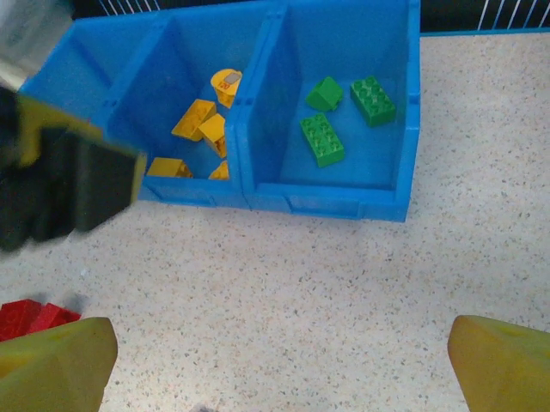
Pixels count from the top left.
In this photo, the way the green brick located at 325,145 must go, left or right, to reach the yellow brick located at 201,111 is left.
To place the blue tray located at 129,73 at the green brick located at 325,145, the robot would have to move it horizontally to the right in the image.
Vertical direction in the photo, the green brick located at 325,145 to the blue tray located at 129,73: up.
